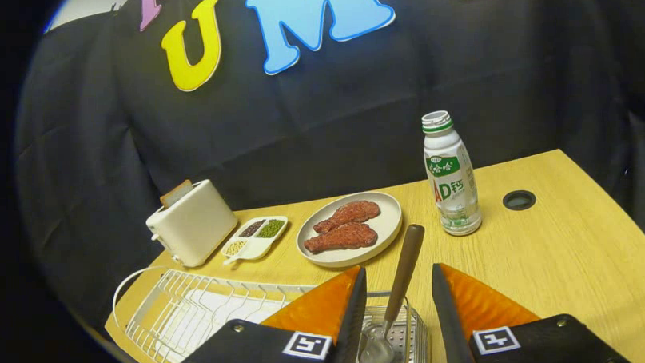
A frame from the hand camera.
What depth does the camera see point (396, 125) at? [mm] 528 mm
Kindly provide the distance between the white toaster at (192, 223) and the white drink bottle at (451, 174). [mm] 599 mm
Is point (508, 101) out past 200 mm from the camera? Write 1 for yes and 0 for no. 1
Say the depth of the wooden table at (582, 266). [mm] 164 mm
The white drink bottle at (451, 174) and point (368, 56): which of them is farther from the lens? point (368, 56)
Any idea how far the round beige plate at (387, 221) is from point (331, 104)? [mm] 323 mm
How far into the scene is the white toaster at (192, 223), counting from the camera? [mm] 601 mm
